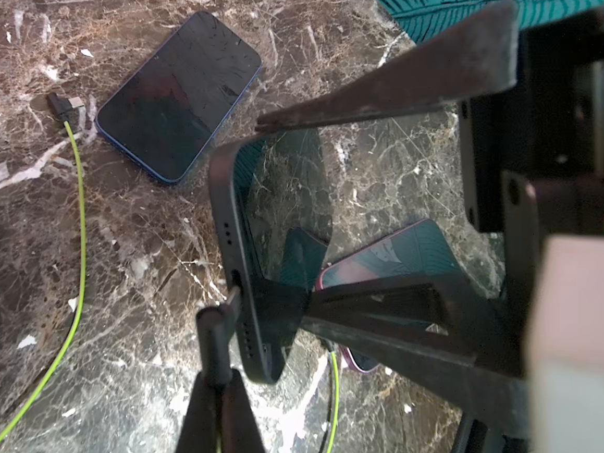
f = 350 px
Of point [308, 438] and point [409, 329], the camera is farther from point [308, 438].
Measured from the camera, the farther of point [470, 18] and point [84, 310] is point [84, 310].
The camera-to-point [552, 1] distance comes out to 44.6 cm.
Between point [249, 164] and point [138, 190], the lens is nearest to point [249, 164].
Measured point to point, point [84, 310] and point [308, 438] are 15.8 cm apart.
